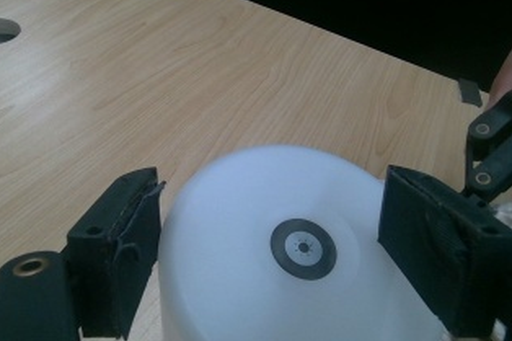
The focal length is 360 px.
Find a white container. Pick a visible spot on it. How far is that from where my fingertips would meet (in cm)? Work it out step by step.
Where the fingertips would meet: pixel (263, 195), depth ~ 11.4 cm
White container: pixel (313, 304), depth ~ 7.8 cm
Forward = object depth - fingertip depth = 7.8 - 11.4 = -3.6 cm
Right of the fingertips ~ 0.8 cm
Down from the fingertips ~ 2.2 cm
Distance = sqrt(forward**2 + right**2 + down**2) = sqrt((-3.6)**2 + 0.8**2 + 2.2**2) = 4.3 cm
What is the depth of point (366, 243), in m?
0.090
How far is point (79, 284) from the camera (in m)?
0.066
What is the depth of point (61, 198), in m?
0.237
